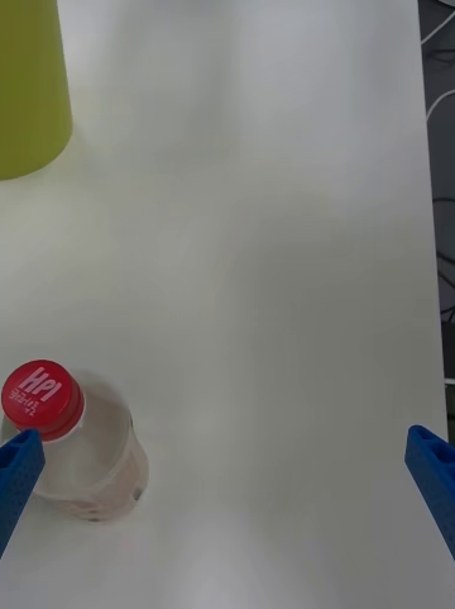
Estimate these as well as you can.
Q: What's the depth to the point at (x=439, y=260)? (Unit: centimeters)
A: 150 cm.
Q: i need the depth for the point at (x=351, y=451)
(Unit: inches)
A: The point at (x=351, y=451) sits about 16 in away.
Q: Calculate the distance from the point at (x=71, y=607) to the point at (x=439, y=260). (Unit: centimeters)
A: I'd say 142 cm.
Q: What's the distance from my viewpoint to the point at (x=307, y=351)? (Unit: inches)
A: 18 in, roughly.
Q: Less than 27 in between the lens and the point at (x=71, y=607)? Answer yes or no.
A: yes
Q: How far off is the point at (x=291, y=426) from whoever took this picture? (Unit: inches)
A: It's 17 in away.
